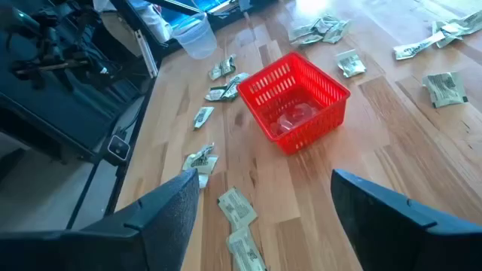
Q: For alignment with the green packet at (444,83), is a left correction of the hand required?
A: no
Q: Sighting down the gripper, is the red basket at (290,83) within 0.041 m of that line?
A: no
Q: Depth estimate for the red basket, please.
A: about 0.425 m
